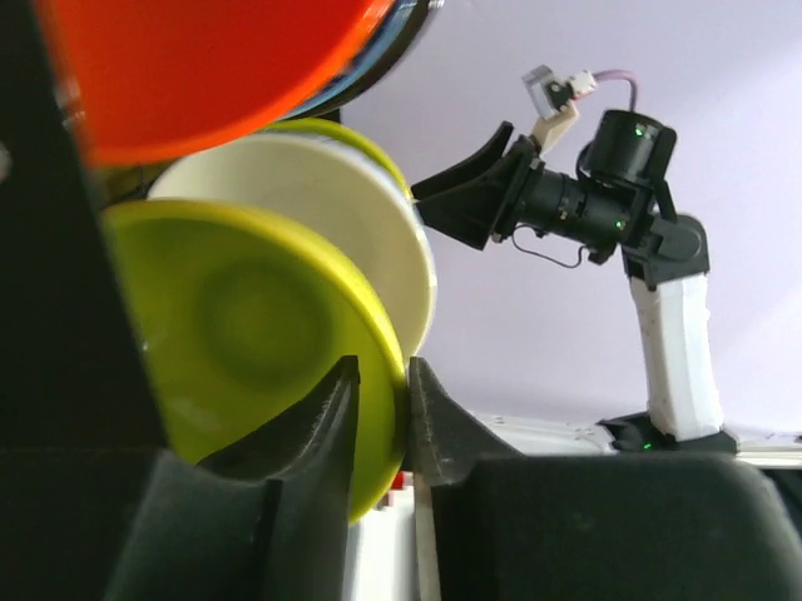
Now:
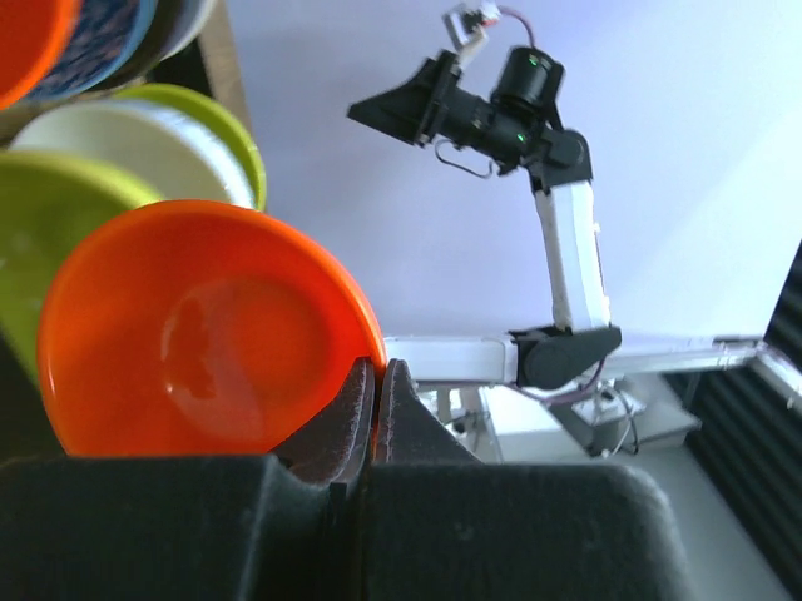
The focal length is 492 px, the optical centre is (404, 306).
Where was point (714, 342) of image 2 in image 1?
[794, 443]
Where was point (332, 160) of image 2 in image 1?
hidden
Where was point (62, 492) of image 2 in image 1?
on the gripper
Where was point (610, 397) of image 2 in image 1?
hidden
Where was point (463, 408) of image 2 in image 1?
hidden
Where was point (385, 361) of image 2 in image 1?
moved
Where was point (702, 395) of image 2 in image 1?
hidden
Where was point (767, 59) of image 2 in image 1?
out of view
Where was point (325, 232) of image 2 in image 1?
hidden
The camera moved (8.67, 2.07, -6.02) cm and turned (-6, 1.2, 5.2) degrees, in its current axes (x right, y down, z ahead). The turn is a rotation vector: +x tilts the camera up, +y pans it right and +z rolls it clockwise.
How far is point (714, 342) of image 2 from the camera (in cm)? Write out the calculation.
Same point in image 1: (794, 443)
Lens distortion: small
With the camera's turn undone = (794, 443) rotated by (6, -1.2, -5.2) degrees = (778, 353)
Disparity in x = 778 - 714 = 64 px
Pixels from centre = 778 - 404 = 374 px
Depth = (focal length * move right - pixels from centre * move ahead) / disparity = (492 * 8.67 - 374 * (-6.02)) / 64 = (4265.64 - (-2251.48)) / 64 = 6517.12 / 64 = 101.8 cm
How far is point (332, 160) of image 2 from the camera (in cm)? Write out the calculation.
Same point in image 1: hidden, so can't triangulate
Estimated depth ≈ 80.8 cm
